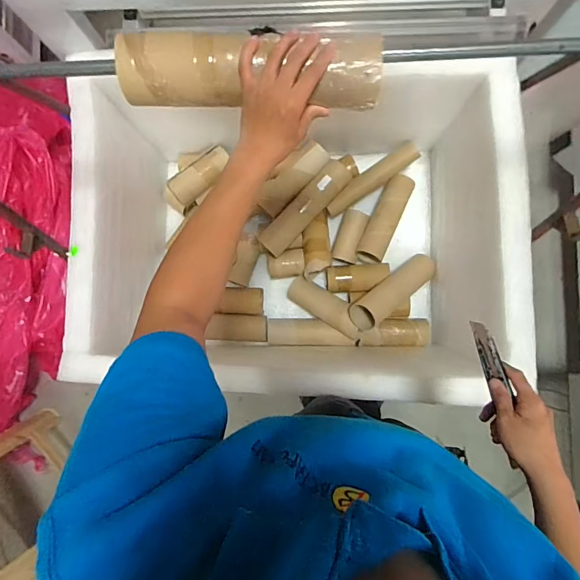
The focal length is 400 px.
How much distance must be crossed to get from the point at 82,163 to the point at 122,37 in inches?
19.20

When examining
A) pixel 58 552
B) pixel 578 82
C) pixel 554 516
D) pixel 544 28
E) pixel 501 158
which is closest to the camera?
pixel 58 552

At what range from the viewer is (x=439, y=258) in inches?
46.20

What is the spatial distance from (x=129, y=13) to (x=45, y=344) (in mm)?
1053

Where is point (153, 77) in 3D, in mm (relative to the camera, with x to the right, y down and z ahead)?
(-154, -240, 452)

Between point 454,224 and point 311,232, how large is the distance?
391 millimetres

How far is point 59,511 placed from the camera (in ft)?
0.663

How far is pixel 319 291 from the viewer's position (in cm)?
117.7

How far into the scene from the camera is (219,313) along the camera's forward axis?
3.785 feet

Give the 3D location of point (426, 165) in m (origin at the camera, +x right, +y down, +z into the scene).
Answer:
(0.423, -0.386, 1.238)

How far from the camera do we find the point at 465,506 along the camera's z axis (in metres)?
0.294

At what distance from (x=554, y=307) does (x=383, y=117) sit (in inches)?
33.23

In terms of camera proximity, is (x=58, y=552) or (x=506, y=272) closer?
(x=58, y=552)

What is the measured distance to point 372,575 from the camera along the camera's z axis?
225 millimetres

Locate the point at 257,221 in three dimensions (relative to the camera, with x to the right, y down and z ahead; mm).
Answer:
(-96, -203, 1184)

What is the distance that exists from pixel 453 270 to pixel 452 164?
0.903 ft

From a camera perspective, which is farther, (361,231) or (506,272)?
(361,231)

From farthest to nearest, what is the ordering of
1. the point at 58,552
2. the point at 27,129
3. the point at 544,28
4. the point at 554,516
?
the point at 27,129 > the point at 544,28 > the point at 554,516 > the point at 58,552

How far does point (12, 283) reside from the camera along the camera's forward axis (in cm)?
115.1

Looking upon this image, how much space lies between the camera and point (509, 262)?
79.2cm

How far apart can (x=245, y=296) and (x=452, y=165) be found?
26.38 inches

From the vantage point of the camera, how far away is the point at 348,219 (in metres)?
1.200

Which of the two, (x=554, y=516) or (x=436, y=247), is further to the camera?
(x=436, y=247)
